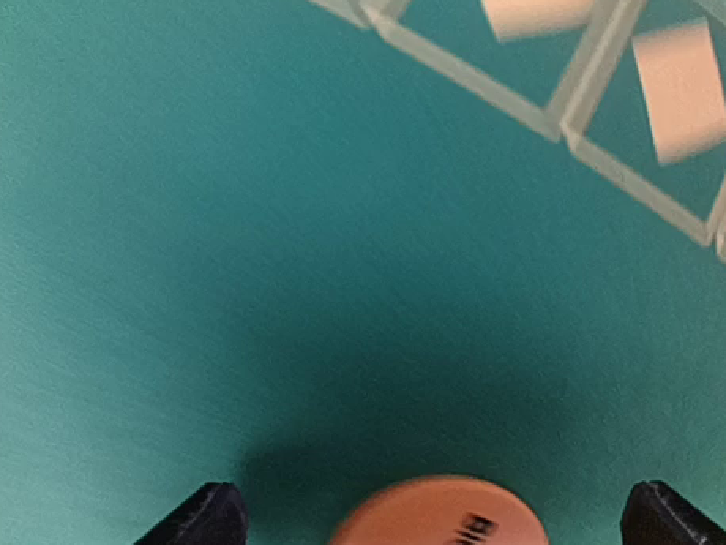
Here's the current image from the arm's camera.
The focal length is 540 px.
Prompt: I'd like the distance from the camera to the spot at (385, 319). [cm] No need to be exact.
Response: 10

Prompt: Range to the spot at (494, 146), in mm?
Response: 102

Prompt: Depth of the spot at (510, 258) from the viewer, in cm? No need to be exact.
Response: 10

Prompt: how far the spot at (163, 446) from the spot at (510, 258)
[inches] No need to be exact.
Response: 3

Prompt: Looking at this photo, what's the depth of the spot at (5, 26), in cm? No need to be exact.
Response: 10

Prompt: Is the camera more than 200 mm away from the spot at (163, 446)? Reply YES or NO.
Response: NO.

